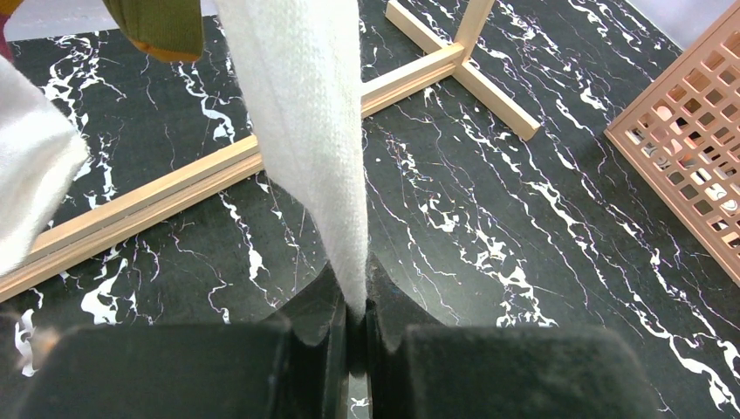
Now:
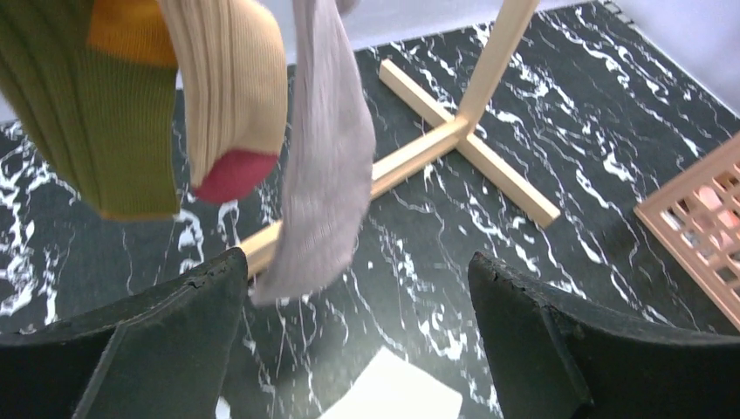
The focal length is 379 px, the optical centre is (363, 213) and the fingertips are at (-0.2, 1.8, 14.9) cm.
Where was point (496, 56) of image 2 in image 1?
out of view
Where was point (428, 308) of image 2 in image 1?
[426, 194]
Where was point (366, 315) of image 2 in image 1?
[374, 196]
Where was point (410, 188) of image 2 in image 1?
[412, 104]
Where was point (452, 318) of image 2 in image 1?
[446, 202]
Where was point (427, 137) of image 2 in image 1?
[427, 57]
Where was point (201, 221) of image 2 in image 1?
[232, 120]
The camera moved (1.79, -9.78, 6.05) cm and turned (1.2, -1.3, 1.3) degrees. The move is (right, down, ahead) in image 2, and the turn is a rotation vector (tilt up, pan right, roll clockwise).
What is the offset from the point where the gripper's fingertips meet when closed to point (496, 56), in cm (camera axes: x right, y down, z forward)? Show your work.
In image 1: out of view, so can't triangulate
Estimated depth ≈ 33.1 cm
Right of the camera ≈ 11.8 cm
Down from the camera ≈ -13.9 cm
Offset = (right, down, depth) − fingertips = (11.8, -13.9, 33.1) − (-0.2, 1.8, 14.9) = (12.0, -15.7, 18.2) cm
Is that point where the fingertips would close? no
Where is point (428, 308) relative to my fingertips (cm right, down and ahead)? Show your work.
In image 1: (426, 194)
Lens distortion: small
Without the rotation = (426, 194) rotated by (-1.2, 1.3, -1.3) degrees = (434, 200)
Shift in y = 200 − 308 = -108 px
Pixels from centre = 200 − 213 = -13 px
Depth = (focal length × move down − pixels from centre × move ahead) ÷ shift = (379 × (-9.78) − (-13) × 6.05) ÷ (-108) = (-3706.62 − (-78.65)) ÷ (-108) = -3627.97 ÷ (-108) = 33.6 cm
Right of the camera = (x − centre x) × depth ÷ focal length = (428 − 363) × 33.6 ÷ 379 = 5.8 cm
Down from the camera = (y − centre y) × depth ÷ focal length = (308 − 213) × 33.6 ÷ 379 = 8.4 cm
Offset = (right, down, depth) − fingertips = (5.8, 8.4, 33.6) − (-0.2, 1.8, 14.9) = (6.0, 6.6, 18.7) cm
Is that point where the fingertips would close? no
